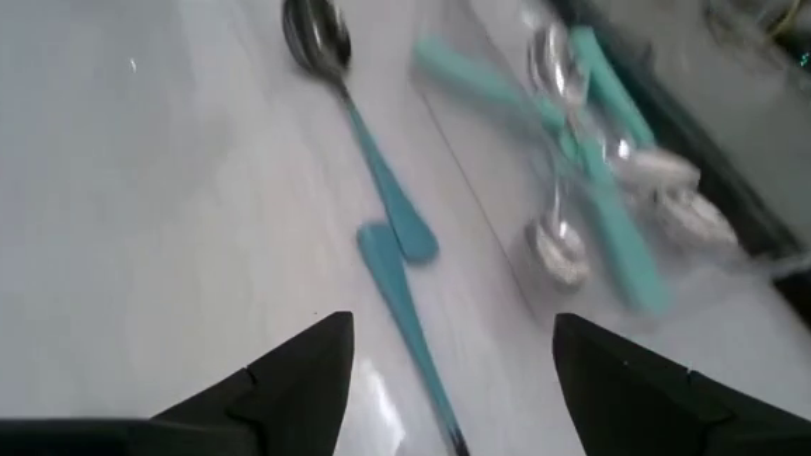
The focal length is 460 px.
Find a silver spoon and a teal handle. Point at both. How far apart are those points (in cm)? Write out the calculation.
Silver spoon: pixel (317, 39), depth ≈ 28.6 cm
Teal handle: pixel (376, 243), depth ≈ 24.5 cm
Offset across the image ≈ 13.6 cm
Depth offset = 28.6 - 24.5 = 4.1 cm
Total distance = sqrt(offset across the image^2 + depth offset^2) = sqrt(13.6^2 + 4.1^2) = 14.2 cm
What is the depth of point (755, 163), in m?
0.305
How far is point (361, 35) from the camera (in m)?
0.327
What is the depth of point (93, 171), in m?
0.236
